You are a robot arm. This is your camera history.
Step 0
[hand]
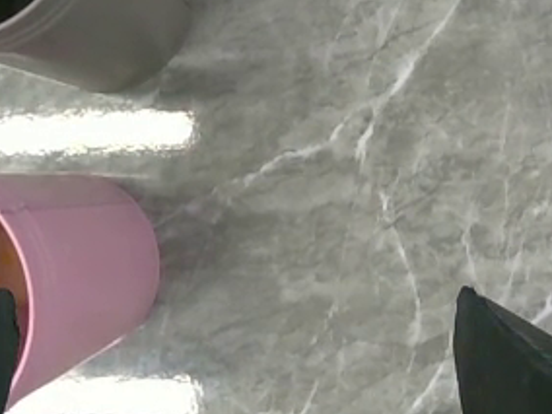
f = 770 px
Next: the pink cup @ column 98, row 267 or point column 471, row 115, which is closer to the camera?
The pink cup @ column 98, row 267.
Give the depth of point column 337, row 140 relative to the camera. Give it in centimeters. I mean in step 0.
About 41.6 cm.
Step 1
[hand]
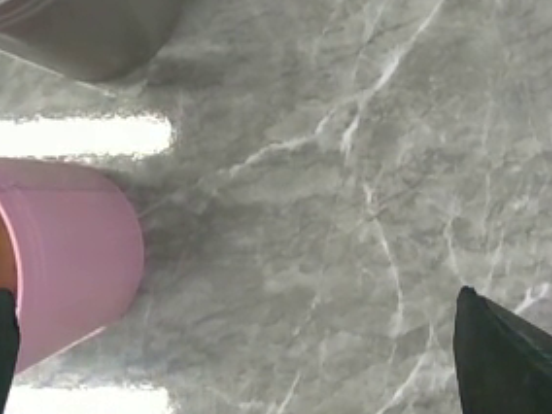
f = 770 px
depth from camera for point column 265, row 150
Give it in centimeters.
About 42.5 cm.
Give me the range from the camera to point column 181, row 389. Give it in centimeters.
About 43.3 cm.
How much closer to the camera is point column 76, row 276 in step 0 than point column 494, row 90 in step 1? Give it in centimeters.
9.7 cm.
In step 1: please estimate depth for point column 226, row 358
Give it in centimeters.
About 42.9 cm.
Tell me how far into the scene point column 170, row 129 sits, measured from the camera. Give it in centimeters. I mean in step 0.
About 42.9 cm.
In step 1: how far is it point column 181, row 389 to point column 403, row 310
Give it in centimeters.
About 13.2 cm.
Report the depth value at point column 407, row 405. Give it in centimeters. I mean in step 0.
About 41.6 cm.
